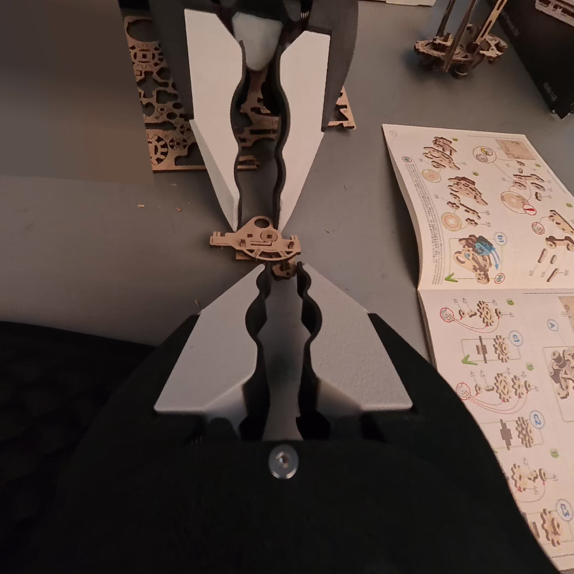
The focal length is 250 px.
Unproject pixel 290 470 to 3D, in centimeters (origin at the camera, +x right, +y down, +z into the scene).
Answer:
(0.1, 3.7, 5.1)

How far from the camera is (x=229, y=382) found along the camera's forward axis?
0.230 feet

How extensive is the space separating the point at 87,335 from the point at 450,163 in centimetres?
28.0

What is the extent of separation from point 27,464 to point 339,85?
8.99 inches

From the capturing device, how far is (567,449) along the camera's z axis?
151 mm

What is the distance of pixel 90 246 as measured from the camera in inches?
6.17

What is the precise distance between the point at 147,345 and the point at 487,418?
0.20 m

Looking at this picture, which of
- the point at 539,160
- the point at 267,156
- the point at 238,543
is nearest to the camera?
the point at 238,543

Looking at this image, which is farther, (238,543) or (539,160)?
(539,160)

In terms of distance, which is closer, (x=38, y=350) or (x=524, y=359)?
(x=38, y=350)

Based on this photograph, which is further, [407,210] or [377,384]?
[407,210]

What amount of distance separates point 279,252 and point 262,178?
70mm

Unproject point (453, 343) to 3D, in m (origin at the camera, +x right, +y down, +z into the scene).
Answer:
(0.108, 0.036, 0.162)

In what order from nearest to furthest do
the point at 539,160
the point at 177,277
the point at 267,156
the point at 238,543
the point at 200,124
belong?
the point at 238,543, the point at 200,124, the point at 177,277, the point at 267,156, the point at 539,160

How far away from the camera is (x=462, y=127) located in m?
0.23

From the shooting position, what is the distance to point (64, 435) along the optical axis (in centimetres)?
11.0

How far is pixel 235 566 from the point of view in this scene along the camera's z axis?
0.126 ft

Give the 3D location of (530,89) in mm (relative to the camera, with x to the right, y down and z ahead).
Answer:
(251, -205, 257)

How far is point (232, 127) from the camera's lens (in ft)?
0.44

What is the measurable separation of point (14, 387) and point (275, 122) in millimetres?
226

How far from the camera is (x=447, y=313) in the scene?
0.17 m

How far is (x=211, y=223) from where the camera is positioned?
0.17 meters

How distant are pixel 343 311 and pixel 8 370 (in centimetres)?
15.2
